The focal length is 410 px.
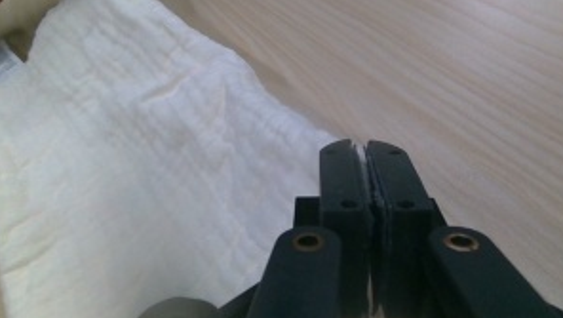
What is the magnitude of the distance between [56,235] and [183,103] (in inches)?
3.18

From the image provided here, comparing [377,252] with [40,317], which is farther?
[40,317]

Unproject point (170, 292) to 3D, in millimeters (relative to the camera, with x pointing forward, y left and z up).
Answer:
(154, 39, -48)

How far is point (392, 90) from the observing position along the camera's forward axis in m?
0.190

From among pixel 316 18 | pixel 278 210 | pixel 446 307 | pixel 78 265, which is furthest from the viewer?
pixel 316 18

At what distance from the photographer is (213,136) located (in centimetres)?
19.2

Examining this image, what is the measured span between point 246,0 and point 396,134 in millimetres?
160

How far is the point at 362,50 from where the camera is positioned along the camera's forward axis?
8.40 inches

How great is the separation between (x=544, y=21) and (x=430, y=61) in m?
0.059

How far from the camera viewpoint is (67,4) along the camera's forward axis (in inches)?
11.18

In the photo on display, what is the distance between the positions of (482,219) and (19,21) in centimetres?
39.2

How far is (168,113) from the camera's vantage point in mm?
208

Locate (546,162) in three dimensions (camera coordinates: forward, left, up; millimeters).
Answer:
(145, -99, -2)

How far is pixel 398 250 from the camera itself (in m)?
0.074

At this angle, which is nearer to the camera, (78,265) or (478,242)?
(478,242)

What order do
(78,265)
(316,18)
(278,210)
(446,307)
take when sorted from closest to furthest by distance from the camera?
(446,307), (278,210), (78,265), (316,18)

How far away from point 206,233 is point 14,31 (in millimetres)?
300

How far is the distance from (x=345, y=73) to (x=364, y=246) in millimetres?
144

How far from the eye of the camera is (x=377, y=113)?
0.185 meters

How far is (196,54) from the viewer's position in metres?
0.224

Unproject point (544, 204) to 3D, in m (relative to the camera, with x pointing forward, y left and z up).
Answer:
(0.136, -0.092, -0.016)

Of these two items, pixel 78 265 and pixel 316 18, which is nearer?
pixel 78 265

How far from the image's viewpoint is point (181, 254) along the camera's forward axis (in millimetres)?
166
